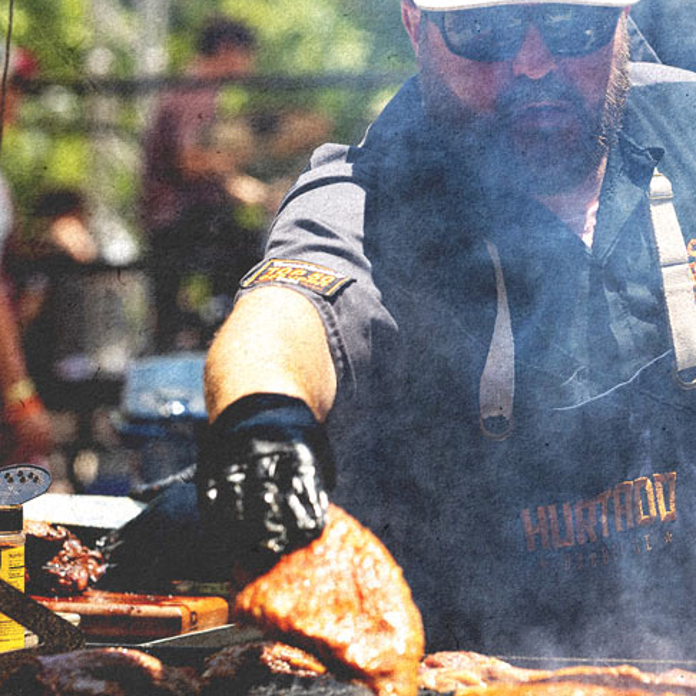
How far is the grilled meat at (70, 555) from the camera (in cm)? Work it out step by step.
Edge pixels: (27, 561), (105, 561)
Real span: about 19.8 cm
Span in pixels = 105 - 27 = 78 px
Focal length: about 1160 px
Depth = focal length * real span / span in pixels = 1160 * 19.8 / 78 = 294.5 cm
